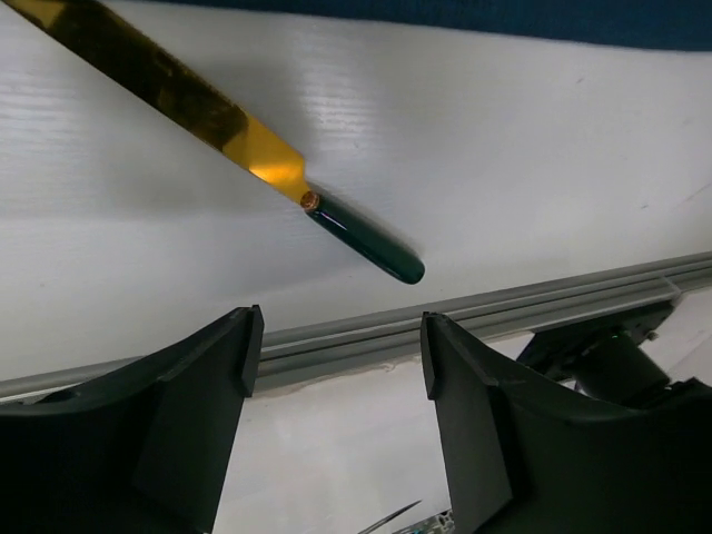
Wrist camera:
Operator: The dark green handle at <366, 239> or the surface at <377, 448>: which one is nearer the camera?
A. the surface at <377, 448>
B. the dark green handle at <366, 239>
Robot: B.
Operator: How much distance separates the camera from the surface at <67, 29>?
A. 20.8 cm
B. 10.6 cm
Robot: B.
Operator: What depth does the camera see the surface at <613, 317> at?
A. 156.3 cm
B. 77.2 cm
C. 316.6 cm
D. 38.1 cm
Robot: D.
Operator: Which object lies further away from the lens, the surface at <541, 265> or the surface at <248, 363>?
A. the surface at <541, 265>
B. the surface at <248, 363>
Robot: A.
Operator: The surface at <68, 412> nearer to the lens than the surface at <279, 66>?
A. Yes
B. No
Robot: A.
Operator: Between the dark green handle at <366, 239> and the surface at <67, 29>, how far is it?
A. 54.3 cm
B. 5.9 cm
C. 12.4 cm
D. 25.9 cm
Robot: C.
